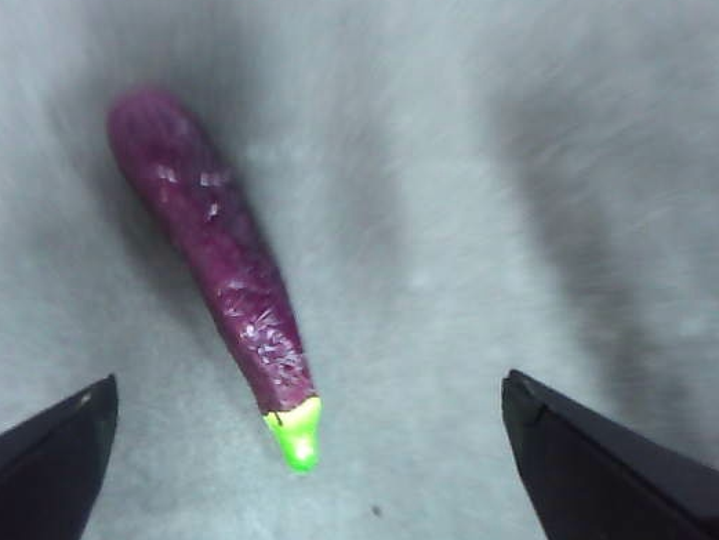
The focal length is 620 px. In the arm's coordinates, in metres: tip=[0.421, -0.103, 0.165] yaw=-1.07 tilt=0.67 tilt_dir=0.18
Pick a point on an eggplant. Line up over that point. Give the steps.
Eggplant: pixel (217, 258)
Where the gripper would land: (232, 419)
Offset right in the picture ≈ -0.013 m
Offset up in the picture ≈ 0.060 m
Picture right, in the arm's axes = (cos(yaw), sin(yaw)) = (cos(-1.07), sin(-1.07)) = (0.480, -0.877)
Picture up, in the arm's axes = (-sin(yaw), cos(yaw)) = (0.877, 0.480)
Move = offset right × picture right + offset up × picture up = -0.013 × (0.480, -0.877) + 0.060 × (0.877, 0.480) = (0.046, 0.040) m
Goal = tip + move = (0.421, -0.103) + (0.046, 0.040) = (0.467, -0.063) m
Distance to move = √(0.046² + 0.040²) = 0.061 m
Lined up before the move (within 0.02 m)? 0.061 ≥ 0.02, so no
